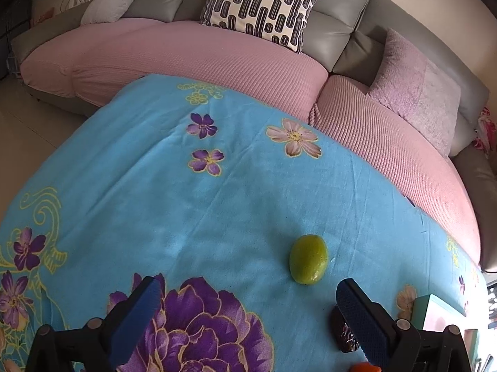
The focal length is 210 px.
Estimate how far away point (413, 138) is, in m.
0.45
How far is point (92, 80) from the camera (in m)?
0.39
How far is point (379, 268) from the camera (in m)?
0.23
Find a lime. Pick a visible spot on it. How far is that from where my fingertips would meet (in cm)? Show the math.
Where the fingertips would meet: pixel (246, 271), depth ≈ 13.1 cm
Lime: pixel (308, 264), depth ≈ 18.7 cm
Forward = object depth - fingertip depth = 18.7 - 13.1 = 5.6 cm
Right of the fingertips ≈ 5.7 cm
Down from the fingertips ≈ 0.9 cm
Total distance = sqrt(forward^2 + right^2 + down^2) = sqrt(5.6^2 + 5.7^2 + 0.9^2) = 8.0 cm
